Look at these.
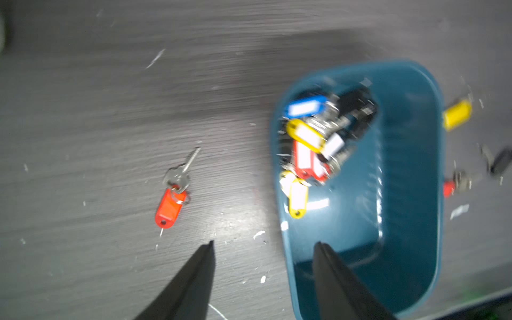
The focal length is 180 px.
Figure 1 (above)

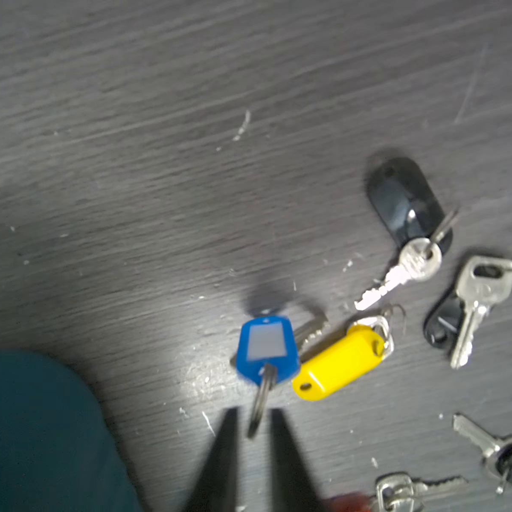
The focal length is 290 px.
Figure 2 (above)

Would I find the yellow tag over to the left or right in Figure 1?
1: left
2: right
2
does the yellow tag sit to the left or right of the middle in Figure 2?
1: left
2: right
2
